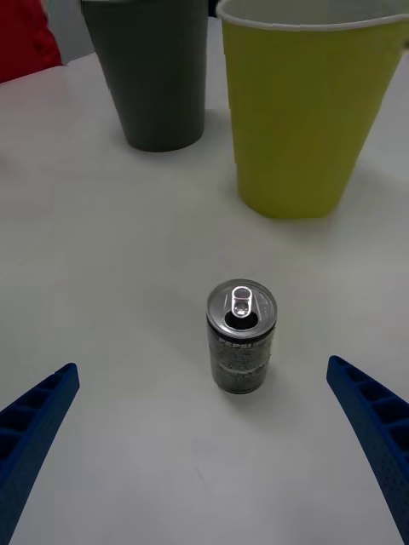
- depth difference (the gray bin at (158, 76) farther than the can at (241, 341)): 28 centimetres
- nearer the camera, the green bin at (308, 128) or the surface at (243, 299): the surface at (243, 299)
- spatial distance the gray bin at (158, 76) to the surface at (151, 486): 53 centimetres
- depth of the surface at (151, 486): 25 centimetres
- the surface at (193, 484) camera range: 25 centimetres
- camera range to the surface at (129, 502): 24 centimetres
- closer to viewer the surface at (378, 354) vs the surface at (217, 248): the surface at (378, 354)
